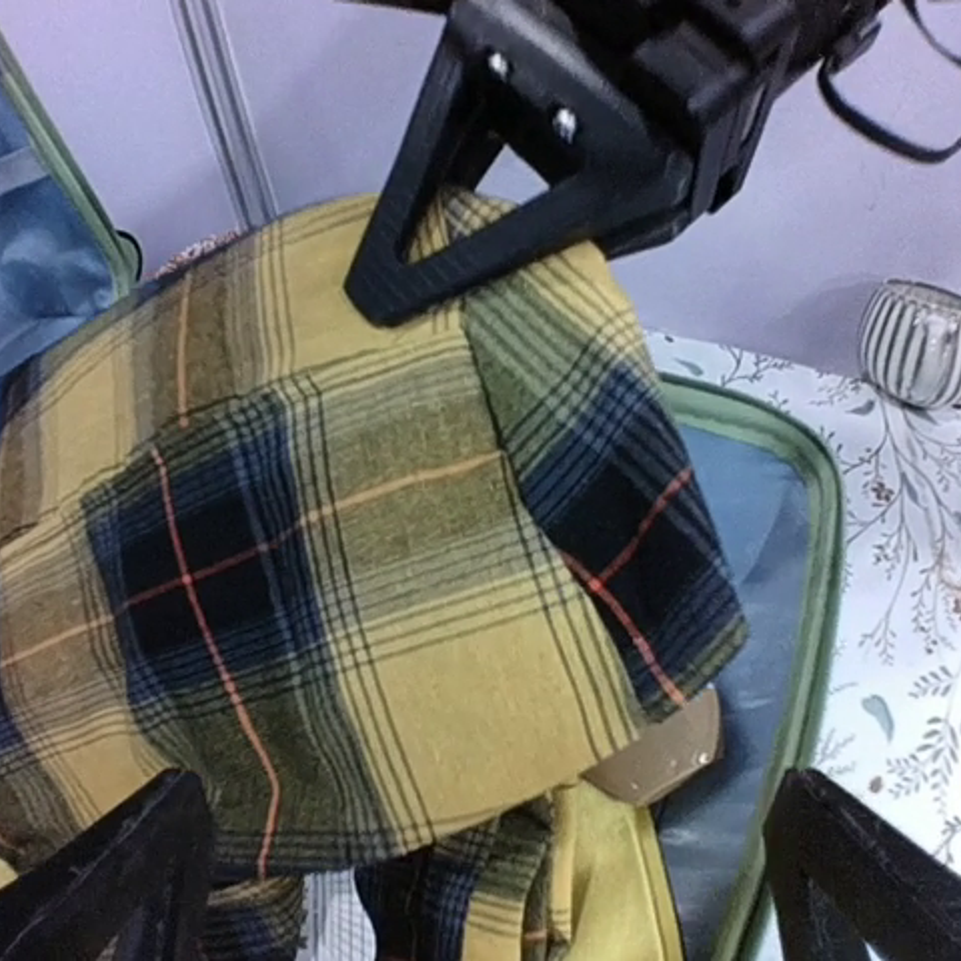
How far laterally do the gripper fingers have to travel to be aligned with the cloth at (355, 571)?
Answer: Left by 2.8cm
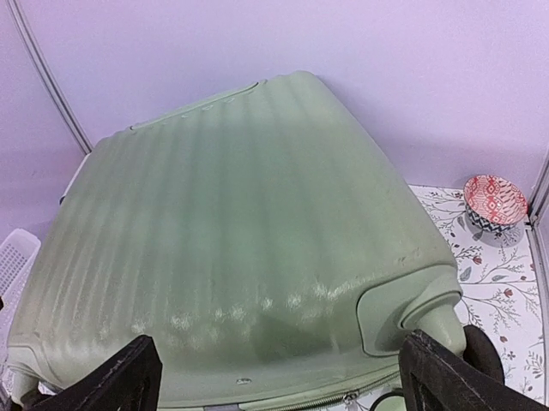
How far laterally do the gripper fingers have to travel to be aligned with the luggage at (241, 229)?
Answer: Left by 2.4cm
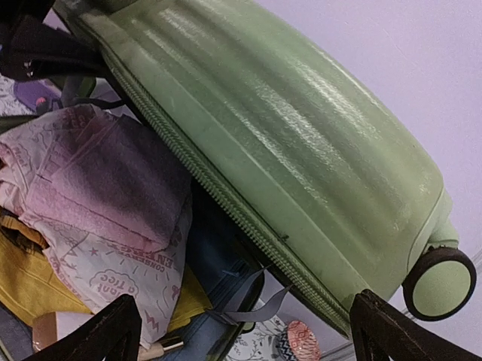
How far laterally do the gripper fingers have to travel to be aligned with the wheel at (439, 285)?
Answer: Right by 12.8cm
